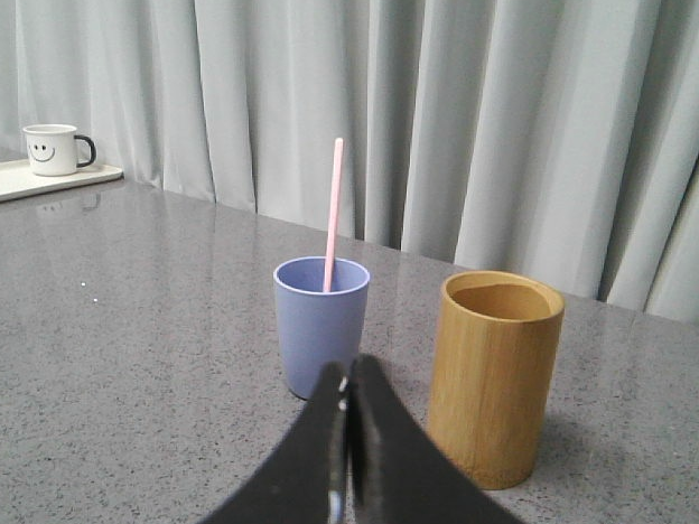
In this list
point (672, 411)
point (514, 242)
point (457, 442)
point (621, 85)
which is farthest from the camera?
point (514, 242)

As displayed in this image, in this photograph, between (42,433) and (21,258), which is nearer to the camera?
(42,433)

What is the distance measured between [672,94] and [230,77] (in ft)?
2.018

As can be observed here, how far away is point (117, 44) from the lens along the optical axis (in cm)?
97.9

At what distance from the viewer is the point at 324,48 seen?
2.544 feet

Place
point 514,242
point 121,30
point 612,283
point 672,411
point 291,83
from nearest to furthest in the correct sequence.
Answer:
point 672,411, point 612,283, point 514,242, point 291,83, point 121,30

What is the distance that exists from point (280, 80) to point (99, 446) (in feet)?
2.037

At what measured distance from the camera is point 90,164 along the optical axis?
113.2cm

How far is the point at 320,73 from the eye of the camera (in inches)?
31.04

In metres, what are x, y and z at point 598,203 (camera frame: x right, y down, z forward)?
(0.293, -0.069, 0.654)

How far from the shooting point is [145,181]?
107.5 cm

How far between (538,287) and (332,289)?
176 mm

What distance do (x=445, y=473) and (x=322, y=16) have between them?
782 millimetres

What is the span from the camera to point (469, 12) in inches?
27.49

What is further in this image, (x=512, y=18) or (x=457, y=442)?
(x=512, y=18)

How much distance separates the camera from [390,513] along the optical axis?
6.4cm

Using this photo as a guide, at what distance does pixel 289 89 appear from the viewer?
0.846m

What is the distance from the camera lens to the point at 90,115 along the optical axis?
1.134 metres

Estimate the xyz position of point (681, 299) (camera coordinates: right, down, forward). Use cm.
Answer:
(37.9, 4.3, 63.9)

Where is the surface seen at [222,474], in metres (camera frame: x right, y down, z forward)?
(-0.087, 0.145, 0.382)

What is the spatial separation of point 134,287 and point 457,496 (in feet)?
2.100

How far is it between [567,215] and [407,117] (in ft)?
0.863

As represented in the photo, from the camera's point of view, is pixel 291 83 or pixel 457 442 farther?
pixel 291 83
